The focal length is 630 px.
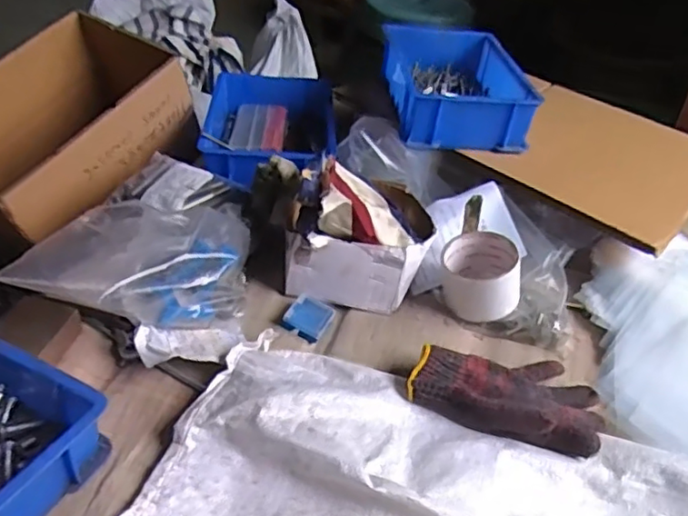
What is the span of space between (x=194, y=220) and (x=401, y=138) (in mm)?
333

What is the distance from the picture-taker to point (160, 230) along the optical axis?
1.778 ft

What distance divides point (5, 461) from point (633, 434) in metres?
0.524

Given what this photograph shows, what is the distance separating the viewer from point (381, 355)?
2.072 feet

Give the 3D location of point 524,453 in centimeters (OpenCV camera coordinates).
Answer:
(15.5, 16.8, 53.1)

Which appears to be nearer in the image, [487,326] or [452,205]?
[487,326]

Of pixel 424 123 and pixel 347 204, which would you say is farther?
pixel 424 123

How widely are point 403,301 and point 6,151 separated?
656mm

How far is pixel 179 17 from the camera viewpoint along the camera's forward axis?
4.028ft

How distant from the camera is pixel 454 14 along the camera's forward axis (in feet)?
5.400

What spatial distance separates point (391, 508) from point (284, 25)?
111.5 cm

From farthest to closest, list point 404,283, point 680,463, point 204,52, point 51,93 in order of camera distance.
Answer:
point 204,52
point 51,93
point 404,283
point 680,463

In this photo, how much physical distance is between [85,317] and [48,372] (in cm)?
16.0

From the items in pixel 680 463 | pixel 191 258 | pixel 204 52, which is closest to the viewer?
pixel 680 463

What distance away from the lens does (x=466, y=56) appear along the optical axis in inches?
38.41

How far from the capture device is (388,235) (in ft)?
2.213

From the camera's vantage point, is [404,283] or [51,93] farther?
[51,93]

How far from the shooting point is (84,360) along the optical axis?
1.991ft

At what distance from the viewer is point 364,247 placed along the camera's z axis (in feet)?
2.148

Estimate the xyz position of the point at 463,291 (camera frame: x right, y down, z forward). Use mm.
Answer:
(129, 36, 674)

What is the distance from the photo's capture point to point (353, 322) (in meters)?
0.675

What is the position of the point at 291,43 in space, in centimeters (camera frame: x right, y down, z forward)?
(-11.1, -45.4, 133.8)

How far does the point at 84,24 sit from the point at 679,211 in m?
0.876
